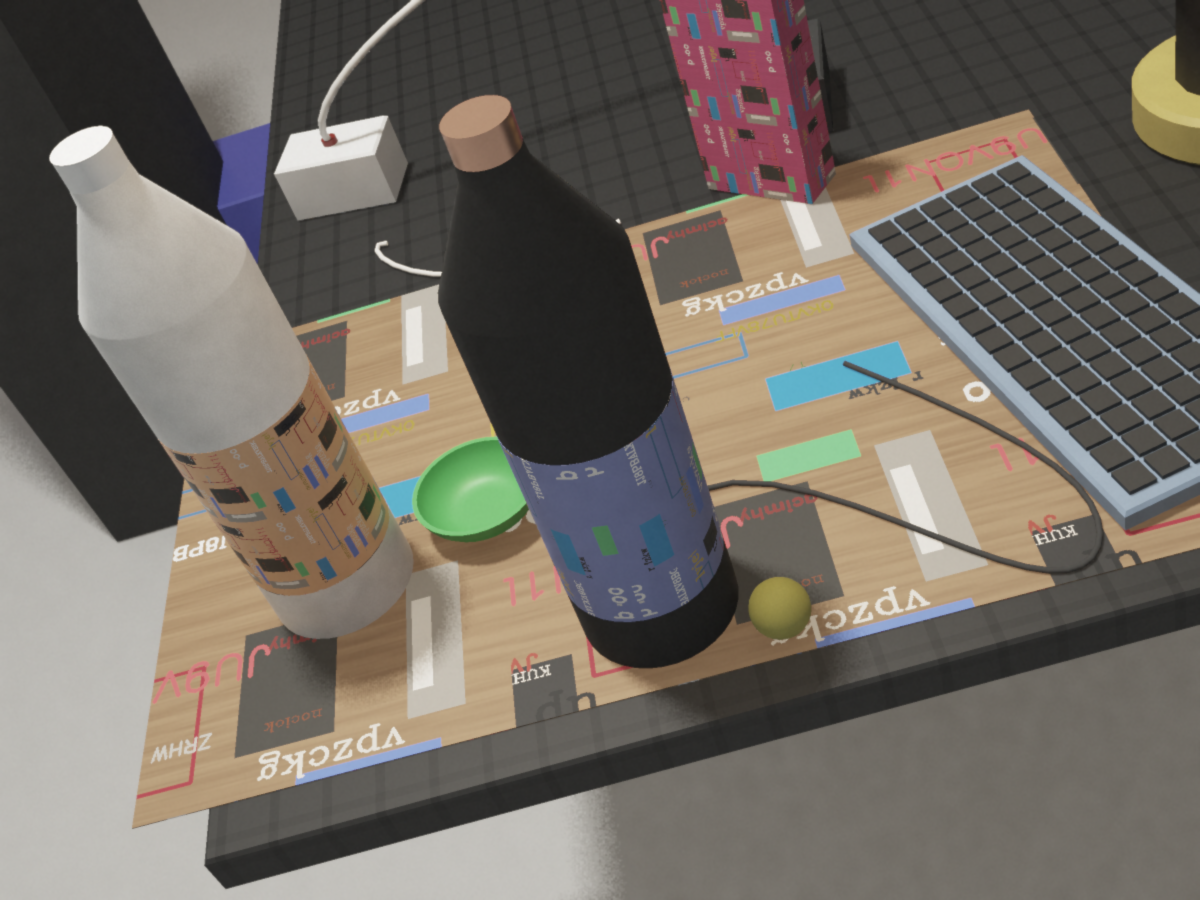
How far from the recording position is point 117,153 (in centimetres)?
64.7

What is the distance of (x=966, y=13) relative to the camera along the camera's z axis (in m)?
1.118

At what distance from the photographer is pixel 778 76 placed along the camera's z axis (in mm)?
928

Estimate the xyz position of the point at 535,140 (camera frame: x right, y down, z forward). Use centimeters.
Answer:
(-5.2, -25.2, 115.8)

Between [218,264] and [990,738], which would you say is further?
[990,738]

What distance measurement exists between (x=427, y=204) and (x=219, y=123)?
7.542ft

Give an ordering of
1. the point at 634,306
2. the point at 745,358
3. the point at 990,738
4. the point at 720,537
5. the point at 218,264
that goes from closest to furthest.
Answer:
the point at 634,306
the point at 218,264
the point at 720,537
the point at 745,358
the point at 990,738

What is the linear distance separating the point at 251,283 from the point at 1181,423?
18.94 inches

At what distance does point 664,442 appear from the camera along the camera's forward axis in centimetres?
65.7

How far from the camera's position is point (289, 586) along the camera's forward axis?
0.792 metres

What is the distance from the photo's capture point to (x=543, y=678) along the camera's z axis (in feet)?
2.494

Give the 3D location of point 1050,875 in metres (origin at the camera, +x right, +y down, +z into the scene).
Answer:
(0.469, 0.443, 1.483)

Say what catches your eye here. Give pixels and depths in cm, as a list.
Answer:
- keyboard [1059, 328]: 81.8 cm

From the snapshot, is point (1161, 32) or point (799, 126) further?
point (1161, 32)

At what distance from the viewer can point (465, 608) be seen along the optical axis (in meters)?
0.811

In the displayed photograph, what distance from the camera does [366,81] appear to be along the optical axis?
131.5cm

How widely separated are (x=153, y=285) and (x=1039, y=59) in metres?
0.689

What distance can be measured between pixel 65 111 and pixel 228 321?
4.215ft
